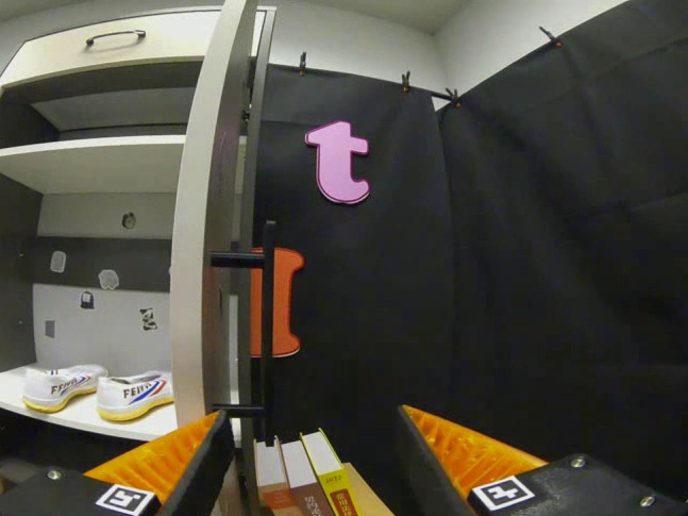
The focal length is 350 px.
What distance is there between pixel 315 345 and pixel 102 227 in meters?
0.619

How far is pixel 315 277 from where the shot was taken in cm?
88.0

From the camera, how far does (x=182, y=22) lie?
0.428 meters

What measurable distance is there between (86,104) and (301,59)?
0.763 metres

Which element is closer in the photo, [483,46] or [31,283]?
[31,283]

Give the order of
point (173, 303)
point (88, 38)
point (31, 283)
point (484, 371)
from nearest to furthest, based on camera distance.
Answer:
point (173, 303), point (88, 38), point (31, 283), point (484, 371)

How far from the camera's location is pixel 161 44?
0.411 m

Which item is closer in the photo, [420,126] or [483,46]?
[420,126]

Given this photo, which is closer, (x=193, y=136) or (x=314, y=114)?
(x=193, y=136)

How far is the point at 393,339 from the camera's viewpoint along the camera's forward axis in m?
0.907

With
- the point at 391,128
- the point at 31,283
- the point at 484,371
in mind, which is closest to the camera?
the point at 31,283

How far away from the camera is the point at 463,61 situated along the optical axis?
1.718 metres

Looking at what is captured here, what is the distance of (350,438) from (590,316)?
0.715 m

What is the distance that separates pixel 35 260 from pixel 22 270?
0.059 metres

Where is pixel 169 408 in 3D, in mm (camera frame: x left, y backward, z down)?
(285, -459, 288)

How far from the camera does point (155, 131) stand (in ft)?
2.115

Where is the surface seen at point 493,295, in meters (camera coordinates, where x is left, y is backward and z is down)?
(-0.420, -0.874, 0.116)

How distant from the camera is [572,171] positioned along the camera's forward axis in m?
0.676

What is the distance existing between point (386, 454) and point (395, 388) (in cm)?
25.1

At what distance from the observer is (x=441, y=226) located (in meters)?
1.005

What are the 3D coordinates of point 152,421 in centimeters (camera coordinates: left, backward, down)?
(27.8, -38.9, 28.1)

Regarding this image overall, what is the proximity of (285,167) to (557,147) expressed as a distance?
753mm

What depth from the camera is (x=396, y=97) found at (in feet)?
3.486
